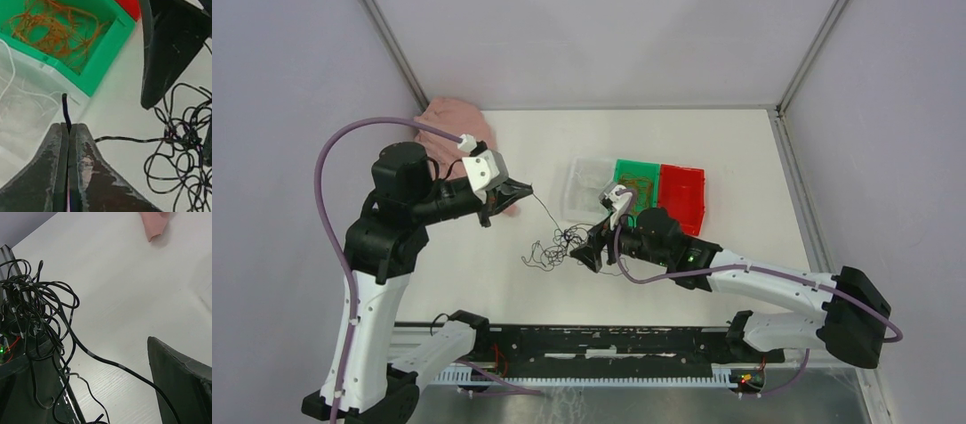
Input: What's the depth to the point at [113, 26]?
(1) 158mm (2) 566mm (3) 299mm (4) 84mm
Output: 2
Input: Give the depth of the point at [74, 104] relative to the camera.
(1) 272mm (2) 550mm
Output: 2
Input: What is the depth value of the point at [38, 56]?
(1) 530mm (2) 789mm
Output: 1
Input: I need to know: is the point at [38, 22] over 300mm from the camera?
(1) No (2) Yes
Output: 2
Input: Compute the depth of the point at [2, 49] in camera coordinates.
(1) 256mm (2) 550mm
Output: 2
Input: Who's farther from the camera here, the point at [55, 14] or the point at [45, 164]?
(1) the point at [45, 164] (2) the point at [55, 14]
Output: 2
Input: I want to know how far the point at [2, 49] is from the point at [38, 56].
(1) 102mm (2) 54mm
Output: 2
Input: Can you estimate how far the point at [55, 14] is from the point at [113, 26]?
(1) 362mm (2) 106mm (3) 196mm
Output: 2
